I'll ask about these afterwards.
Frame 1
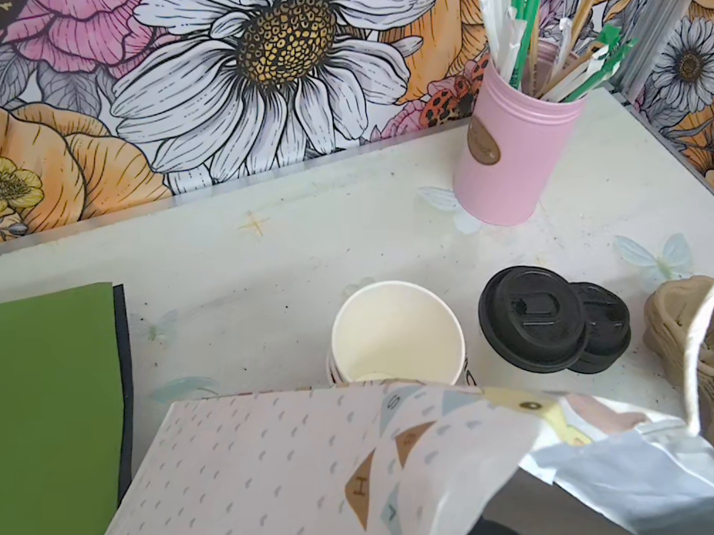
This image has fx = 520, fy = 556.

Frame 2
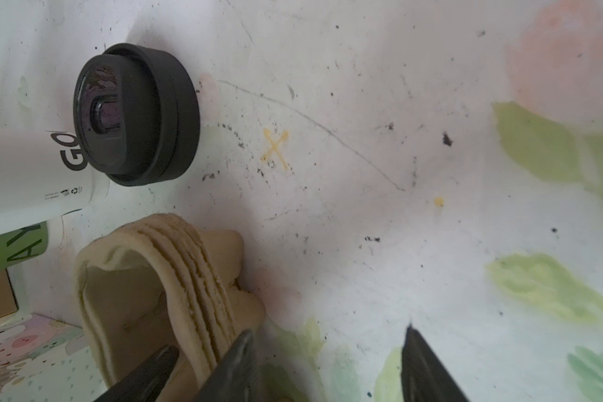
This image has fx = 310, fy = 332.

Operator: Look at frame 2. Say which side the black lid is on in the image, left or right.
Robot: left
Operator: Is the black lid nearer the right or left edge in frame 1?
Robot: right
